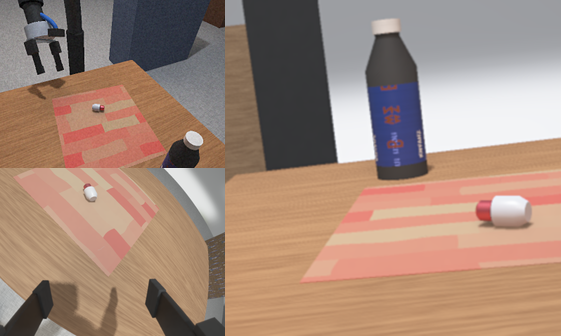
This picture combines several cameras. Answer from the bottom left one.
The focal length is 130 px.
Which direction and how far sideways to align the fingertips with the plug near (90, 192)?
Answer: 1.5 centimetres left
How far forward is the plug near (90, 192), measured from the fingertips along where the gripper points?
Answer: 13.2 centimetres
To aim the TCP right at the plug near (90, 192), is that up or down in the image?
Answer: up
